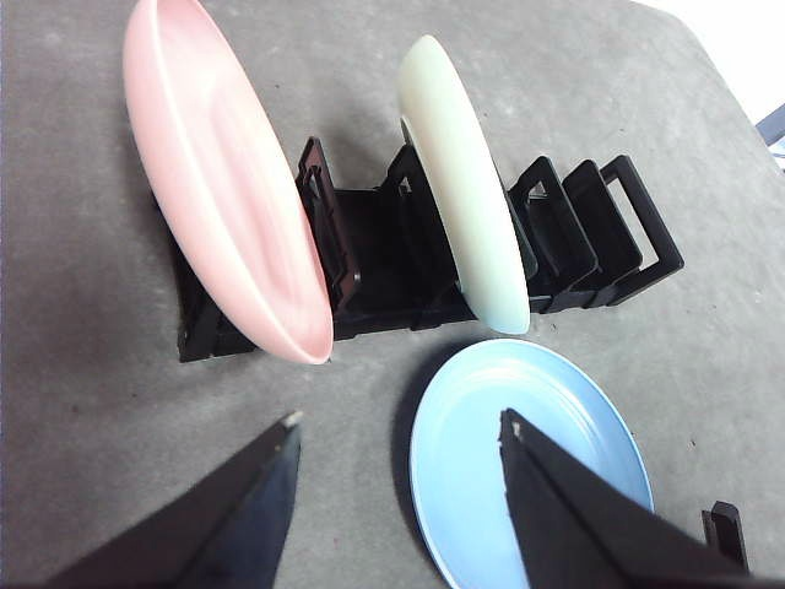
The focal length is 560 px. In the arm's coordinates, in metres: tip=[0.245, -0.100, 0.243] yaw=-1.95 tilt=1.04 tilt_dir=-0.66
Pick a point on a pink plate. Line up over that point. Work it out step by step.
Pink plate: pixel (216, 168)
Where the gripper would land: (225, 580)
Gap right in the image ≈ -0.055 m
Gap up in the image ≈ 0.181 m
Image right, in the arm's axes = (cos(yaw), sin(yaw)) = (cos(-1.95), sin(-1.95)) = (-0.370, -0.929)
Image up, in the arm's axes = (-sin(yaw), cos(yaw)) = (0.929, -0.370)
Move = gap right × image right + gap up × image up = -0.055 × (-0.370, -0.929) + 0.181 × (0.929, -0.370) = (0.188, -0.016) m
Goal = tip + move = (0.245, -0.100) + (0.188, -0.016) = (0.433, -0.116) m
Distance to move = √(0.188² + (-0.016)²) = 0.189 m
Lined up before the move (within 0.02 m)? 0.189 ≥ 0.02, so no
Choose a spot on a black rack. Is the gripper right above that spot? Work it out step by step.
Black rack: pixel (390, 276)
Where the gripper would land: (225, 580)
Gap right in the image ≈ 0.080 m
Gap up in the image ≈ 0.203 m
Image right, in the arm's axes = (cos(yaw), sin(yaw)) = (cos(-1.95), sin(-1.95)) = (-0.370, -0.929)
Image up, in the arm's axes = (-sin(yaw), cos(yaw)) = (0.929, -0.370)
Move = gap right × image right + gap up × image up = 0.080 × (-0.370, -0.929) + 0.203 × (0.929, -0.370) = (0.159, -0.149) m
Goal = tip + move = (0.245, -0.100) + (0.159, -0.149) = (0.404, -0.249) m
Distance to move = √(0.159² + (-0.149)²) = 0.218 m
Lined up (within 0.02 m)? 0.218 ≥ 0.02, so no
